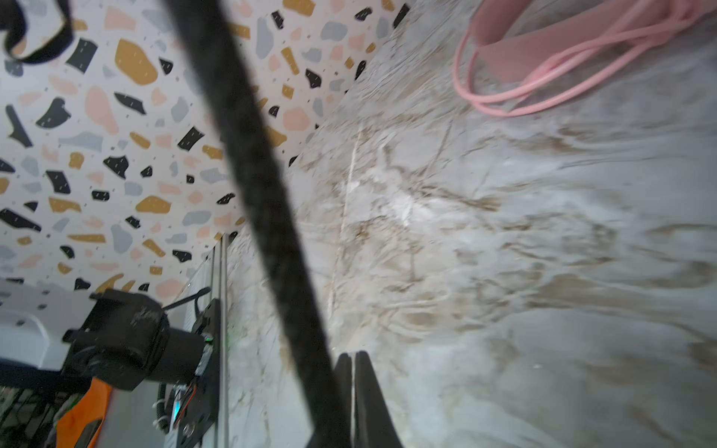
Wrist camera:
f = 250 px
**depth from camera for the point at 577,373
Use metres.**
0.124 metres

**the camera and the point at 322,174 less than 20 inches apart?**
yep

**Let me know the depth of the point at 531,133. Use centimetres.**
20.4 centimetres

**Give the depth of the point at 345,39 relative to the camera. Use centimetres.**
56.6 centimetres

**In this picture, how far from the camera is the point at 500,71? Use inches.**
9.2 inches

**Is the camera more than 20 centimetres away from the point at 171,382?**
yep

